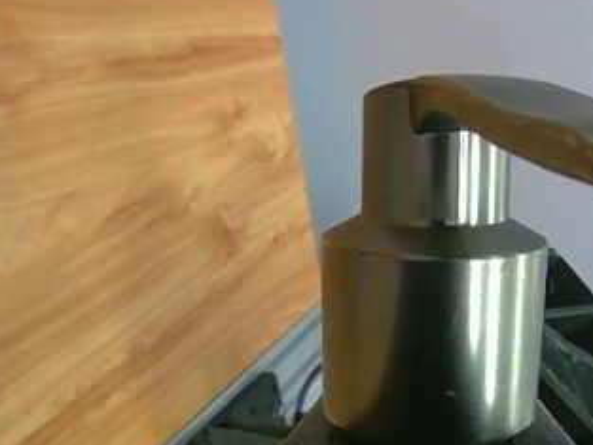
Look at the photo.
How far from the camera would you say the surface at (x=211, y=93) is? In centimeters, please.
67.5 cm
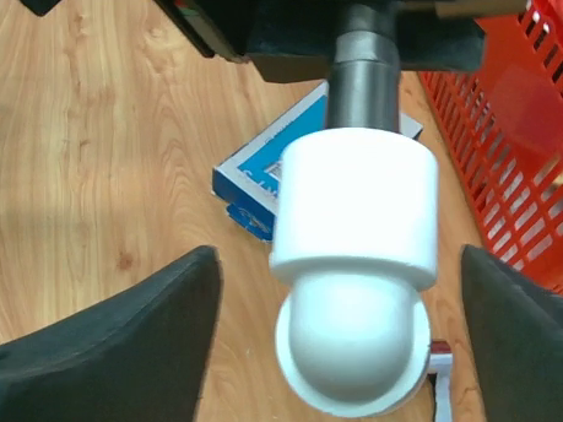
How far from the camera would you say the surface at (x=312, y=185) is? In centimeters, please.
10.4 cm
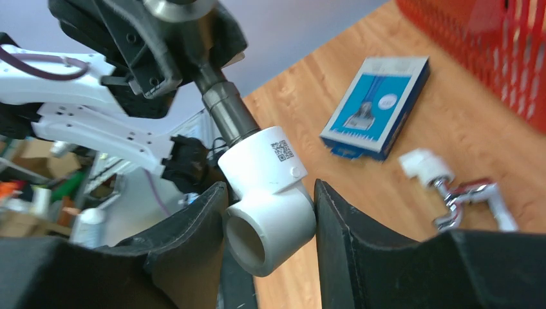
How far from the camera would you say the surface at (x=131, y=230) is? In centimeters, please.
68.1 cm
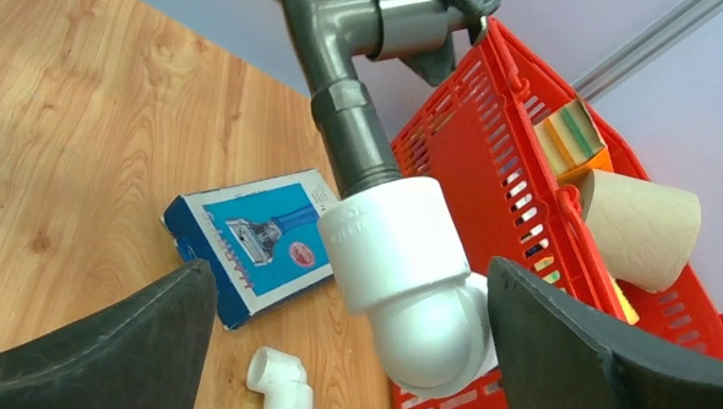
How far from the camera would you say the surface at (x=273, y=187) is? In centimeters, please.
51.0 cm
